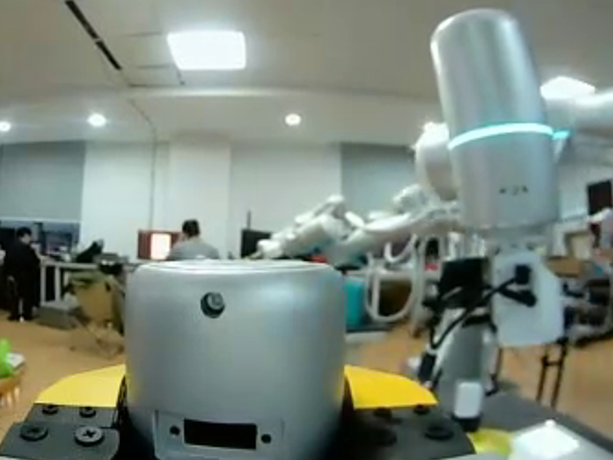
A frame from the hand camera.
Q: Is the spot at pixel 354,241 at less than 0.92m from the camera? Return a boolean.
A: false
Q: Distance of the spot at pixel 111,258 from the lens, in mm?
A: 4348mm
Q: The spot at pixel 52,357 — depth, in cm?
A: 266.3cm
